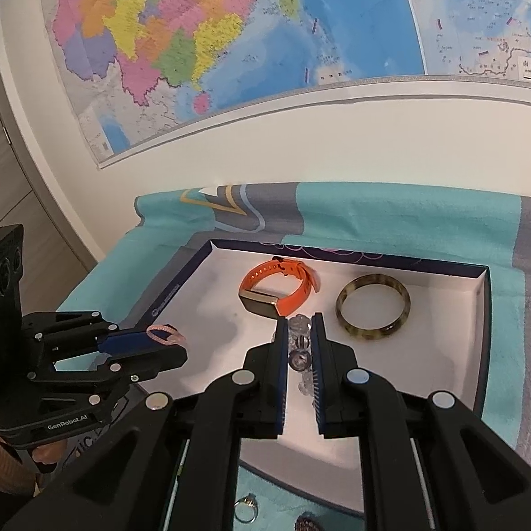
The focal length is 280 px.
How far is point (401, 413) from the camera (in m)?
0.061
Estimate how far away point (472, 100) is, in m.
0.180
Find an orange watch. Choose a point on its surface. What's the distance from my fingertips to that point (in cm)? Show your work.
Where the fingertips would meet: pixel (299, 332), depth ≈ 12.9 cm
Orange watch: pixel (271, 307), depth ≈ 23.1 cm
Forward = object depth - fingertip depth = 23.1 - 12.9 = 10.2 cm
Right of the fingertips ≈ -2.3 cm
Down from the fingertips ≈ 0.7 cm
Straight-line distance = √(forward² + right² + down²) = √(10.2² + (-2.3)² + 0.7²) = 10.5 cm
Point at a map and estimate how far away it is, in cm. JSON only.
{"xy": [165, 37], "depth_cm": 25.5}
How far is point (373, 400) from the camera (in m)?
0.067
